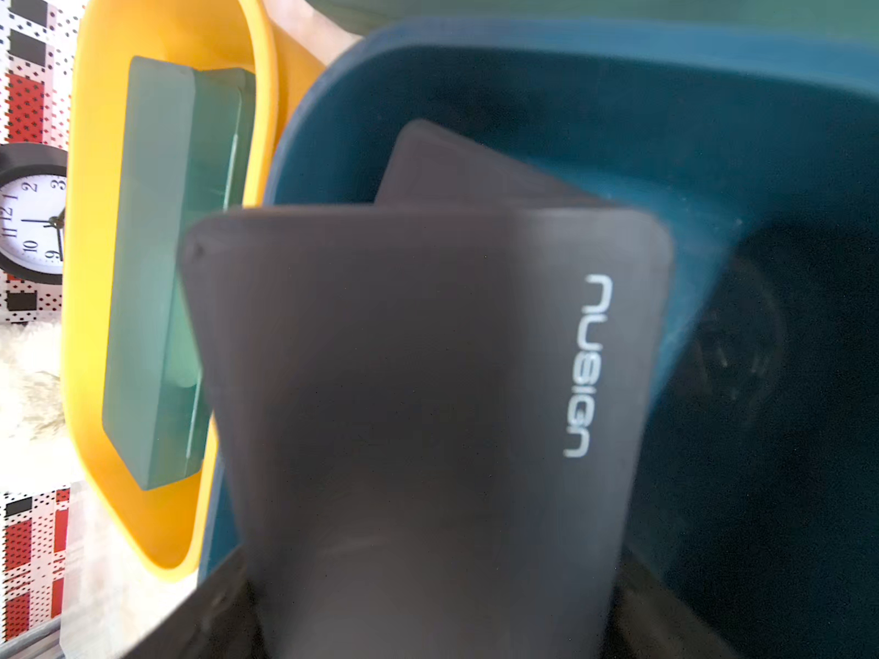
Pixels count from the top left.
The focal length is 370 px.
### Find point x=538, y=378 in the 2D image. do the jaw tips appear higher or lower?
lower

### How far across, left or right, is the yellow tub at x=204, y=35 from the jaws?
11.1 cm to the left

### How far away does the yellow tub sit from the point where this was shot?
18.3 cm

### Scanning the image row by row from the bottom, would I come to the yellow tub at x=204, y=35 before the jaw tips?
no

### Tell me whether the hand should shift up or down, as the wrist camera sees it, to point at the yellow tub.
up

